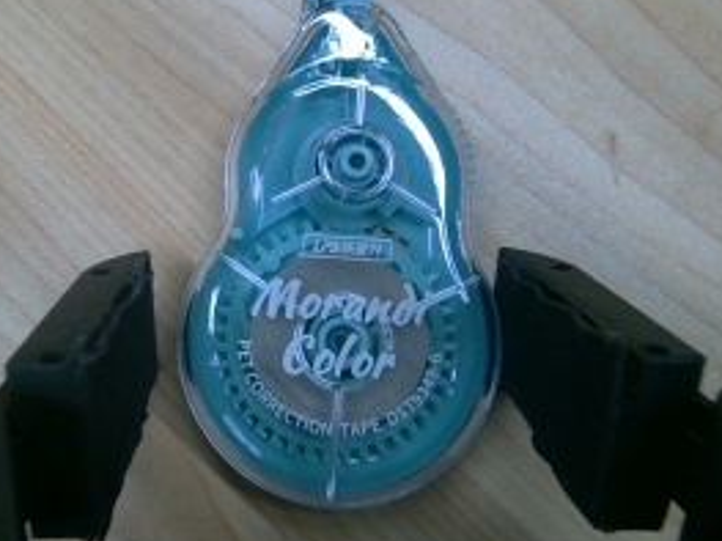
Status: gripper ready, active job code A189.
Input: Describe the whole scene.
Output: A teal correction tape dispenser with a clear casing lies on a light wood-grain surface. White lettering on it reads "Morandi Color", and gears are visible inside. A black gripper finger is on each side of it.
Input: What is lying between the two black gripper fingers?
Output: A teal correction tape dispenser is lying between the gripper fingers.
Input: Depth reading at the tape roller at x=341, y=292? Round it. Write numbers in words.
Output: eight centimetres
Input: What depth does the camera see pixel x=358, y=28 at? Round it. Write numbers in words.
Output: eight centimetres
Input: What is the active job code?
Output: The active job code is A189.
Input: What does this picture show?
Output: It shows a teal correction tape dispenser on a wood-grain surface, with a black gripper finger on either side.
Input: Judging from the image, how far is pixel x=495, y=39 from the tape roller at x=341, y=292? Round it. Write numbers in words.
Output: six centimetres
